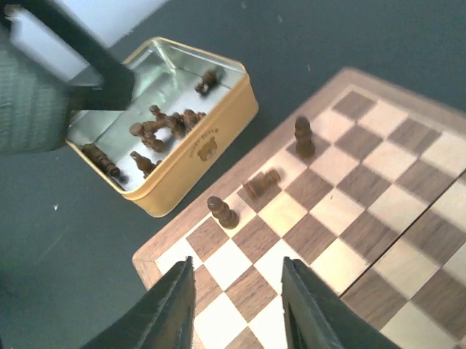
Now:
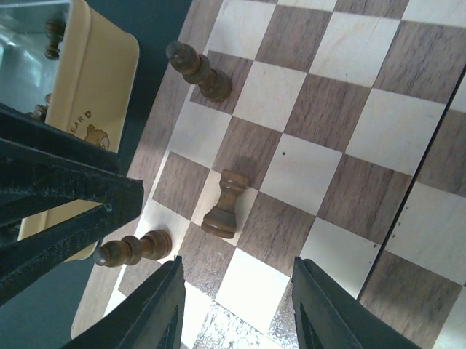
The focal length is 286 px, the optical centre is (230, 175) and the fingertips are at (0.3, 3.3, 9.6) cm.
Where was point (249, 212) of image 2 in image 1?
[298, 221]
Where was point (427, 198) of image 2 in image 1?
[404, 248]
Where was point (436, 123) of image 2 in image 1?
[420, 213]
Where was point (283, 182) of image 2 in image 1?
[325, 212]
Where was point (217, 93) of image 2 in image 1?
[305, 152]
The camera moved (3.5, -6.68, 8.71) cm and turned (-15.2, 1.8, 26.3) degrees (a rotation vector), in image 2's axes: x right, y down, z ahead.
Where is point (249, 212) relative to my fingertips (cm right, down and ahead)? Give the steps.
Match in image 1: (298, 221)
Lens distortion: small
With the camera's turn undone = (298, 221) rotated by (15.2, -1.8, -26.3) degrees = (285, 114)
Disparity in y = 114 - 212 = -98 px
Pixels from centre = 114 - 175 = -61 px
Depth = (focal length * move down - pixels from centre * move ahead) / disparity = (286 * (-6.68) - (-61) * 8.71) / (-98) = (-1910.48 - (-531.31)) / (-98) = -1379.17 / (-98) = 14.1 cm
Right of the camera = (x - centre x) * depth / focal length = (249 - 230) * 14.1 / 286 = 0.9 cm
Down from the camera = (y - centre y) * depth / focal length = (212 - 175) * 14.1 / 286 = 1.8 cm
From the fingertips = (right, down, depth) - fingertips = (0.9, 1.8, 14.1) - (0.3, 3.3, 9.6) = (0.6, -1.5, 4.5) cm
Would closing now pinch that exact spot? no
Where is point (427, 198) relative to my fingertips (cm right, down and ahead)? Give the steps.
Match in image 1: (404, 248)
Lens distortion: small
With the camera's turn undone = (404, 248) rotated by (15.2, -1.8, -26.3) degrees = (390, 92)
Disparity in y = 92 - 198 = -106 px
Pixels from centre = 92 - 175 = -83 px
Depth = (focal length * move down - pixels from centre * move ahead) / disparity = (286 * (-6.68) - (-83) * 8.71) / (-106) = (-1910.48 - (-722.93)) / (-106) = -1187.55 / (-106) = 11.2 cm
Right of the camera: about 7.9 cm
Down from the camera: about 0.9 cm
From the fingertips = (right, down, depth) - fingertips = (7.9, 0.9, 11.2) - (0.3, 3.3, 9.6) = (7.6, -2.4, 1.6) cm
Would closing now pinch that exact spot? no
